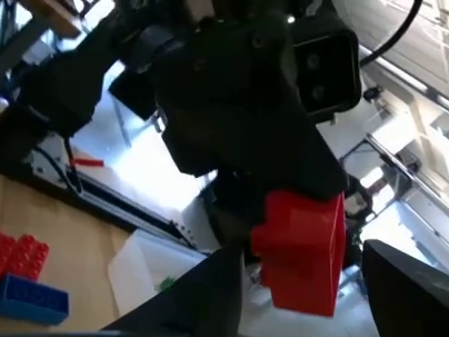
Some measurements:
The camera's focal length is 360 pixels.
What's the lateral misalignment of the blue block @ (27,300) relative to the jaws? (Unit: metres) Laterally, the blue block @ (27,300) lies away from the gripper tips by 0.248 metres to the left.
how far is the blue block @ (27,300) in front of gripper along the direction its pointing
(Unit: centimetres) In the gripper's forward direction, the gap from the tips to the blue block @ (27,300) measures 18.8 centimetres.
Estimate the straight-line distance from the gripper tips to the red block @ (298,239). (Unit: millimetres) The distance separating the red block @ (298,239) from the fingertips is 10 millimetres.
